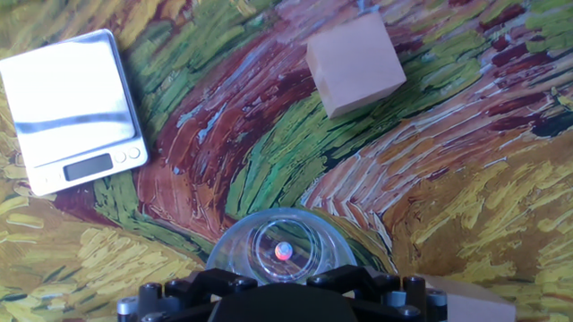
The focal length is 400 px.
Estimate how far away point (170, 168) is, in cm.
36.2
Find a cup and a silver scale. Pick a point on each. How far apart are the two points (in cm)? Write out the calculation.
Cup: pixel (279, 249), depth ≈ 35.4 cm
Silver scale: pixel (72, 106), depth ≈ 35.4 cm
Gap across the image ≈ 21.9 cm
Depth gap = 35.4 − 35.4 = 0.0 cm
Straight-line distance = √(gap across the image² + depth gap²) = √(21.9² + 0.0²) = 21.9 cm
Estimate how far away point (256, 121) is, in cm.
36.4
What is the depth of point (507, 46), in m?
0.366
